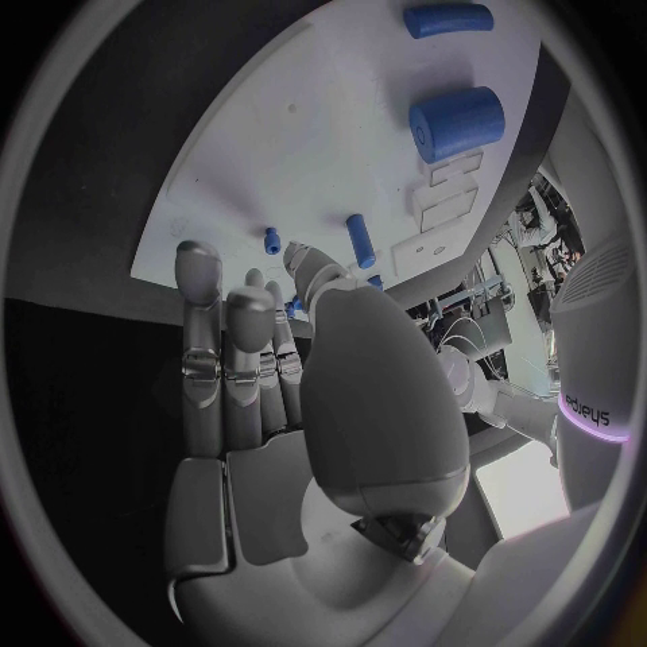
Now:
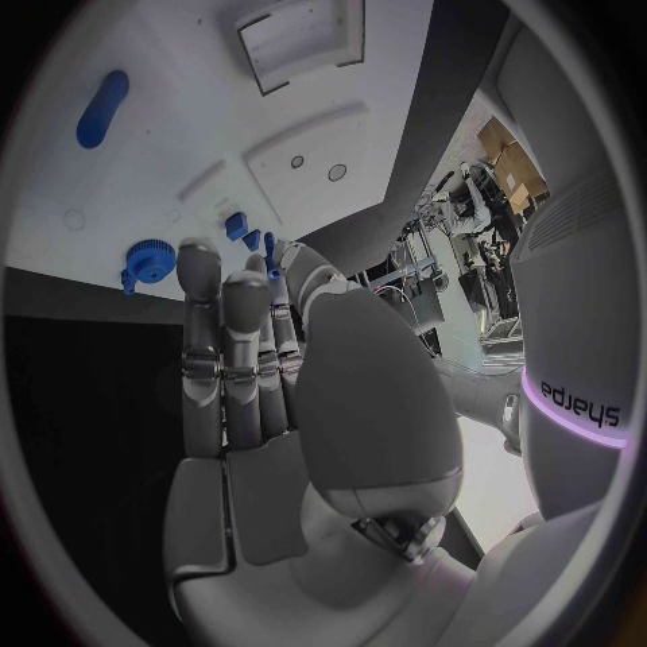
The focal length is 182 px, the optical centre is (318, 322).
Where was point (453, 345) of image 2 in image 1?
[521, 369]
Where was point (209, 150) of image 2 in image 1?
[375, 244]
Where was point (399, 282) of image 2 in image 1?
[468, 301]
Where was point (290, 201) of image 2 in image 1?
[405, 264]
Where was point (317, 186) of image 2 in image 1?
[423, 255]
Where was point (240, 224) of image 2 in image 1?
[377, 281]
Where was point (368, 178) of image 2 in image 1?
[454, 245]
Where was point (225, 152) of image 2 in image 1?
[382, 245]
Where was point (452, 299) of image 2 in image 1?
[520, 318]
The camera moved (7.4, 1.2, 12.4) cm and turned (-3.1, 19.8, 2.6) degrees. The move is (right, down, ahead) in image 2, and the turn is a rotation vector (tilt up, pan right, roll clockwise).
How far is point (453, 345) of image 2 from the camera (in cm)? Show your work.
Match in image 1: (521, 369)
Lens distortion: too large to triangulate
Depth by eye ~ 292.3 cm
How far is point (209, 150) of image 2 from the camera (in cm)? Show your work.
Match in image 1: (375, 244)
Lens distortion: too large to triangulate
Depth by eye ~ 9.9 cm
